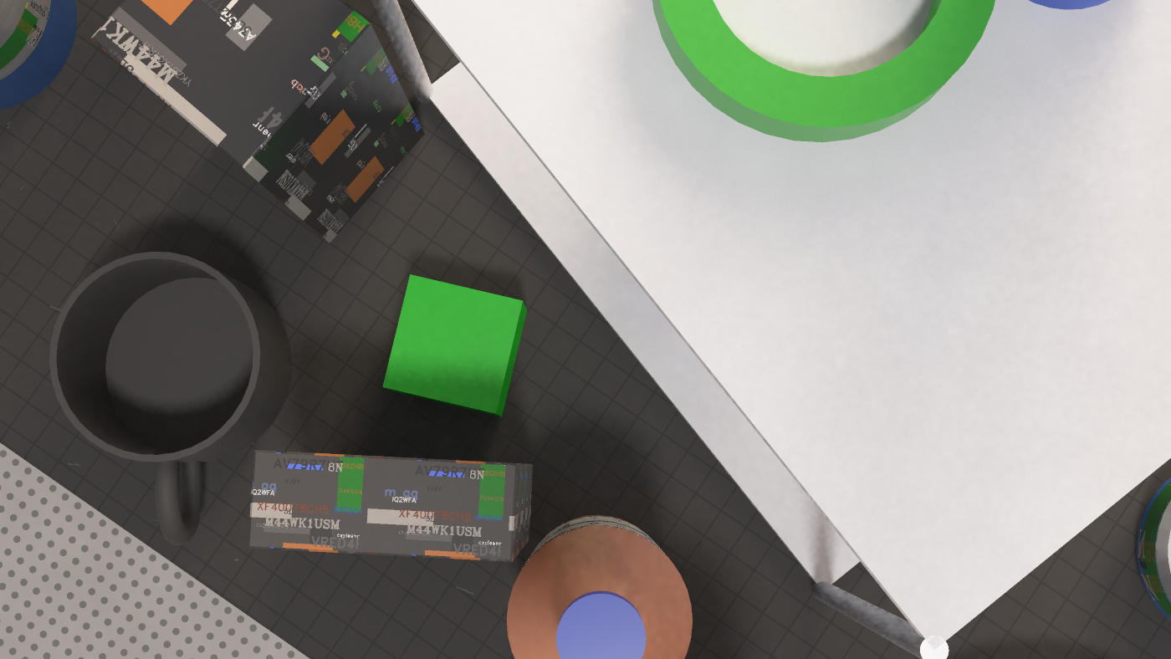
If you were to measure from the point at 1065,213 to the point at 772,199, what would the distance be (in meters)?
0.094

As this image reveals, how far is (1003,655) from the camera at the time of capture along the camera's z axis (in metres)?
0.783

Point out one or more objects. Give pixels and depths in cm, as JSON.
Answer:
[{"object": "cube", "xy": [455, 345], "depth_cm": 74.3}]

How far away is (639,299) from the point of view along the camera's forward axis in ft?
2.586

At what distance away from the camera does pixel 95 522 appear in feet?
4.668

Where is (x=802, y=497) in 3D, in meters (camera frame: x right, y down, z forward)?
(0.100, 0.078, 0.781)

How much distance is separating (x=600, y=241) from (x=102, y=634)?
31.71 inches

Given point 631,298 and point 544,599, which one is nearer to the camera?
point 544,599

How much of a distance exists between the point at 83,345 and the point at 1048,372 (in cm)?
43.0

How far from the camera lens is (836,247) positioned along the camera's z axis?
0.539 m

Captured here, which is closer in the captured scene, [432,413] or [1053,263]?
[1053,263]

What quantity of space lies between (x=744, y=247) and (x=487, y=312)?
0.227m

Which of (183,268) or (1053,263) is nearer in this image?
(1053,263)

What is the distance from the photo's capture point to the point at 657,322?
787mm

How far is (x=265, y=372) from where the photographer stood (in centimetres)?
73.1

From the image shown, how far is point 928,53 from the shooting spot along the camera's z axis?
51.9 centimetres

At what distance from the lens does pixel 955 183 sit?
54.0 centimetres

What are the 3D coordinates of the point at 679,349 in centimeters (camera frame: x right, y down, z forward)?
(4.4, 1.0, 78.6)
